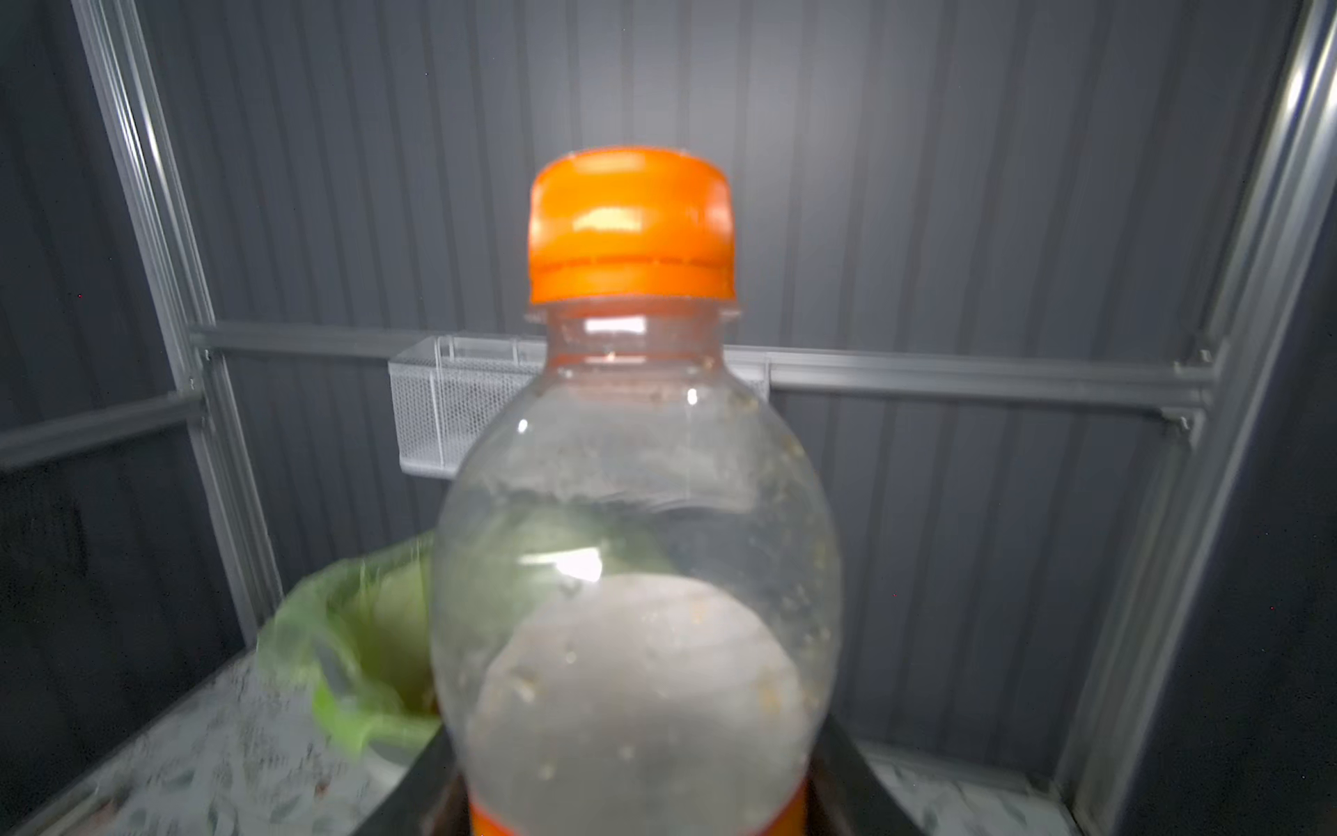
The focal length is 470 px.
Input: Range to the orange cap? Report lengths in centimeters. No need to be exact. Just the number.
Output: 7
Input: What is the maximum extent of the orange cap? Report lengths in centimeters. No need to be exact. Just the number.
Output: 3
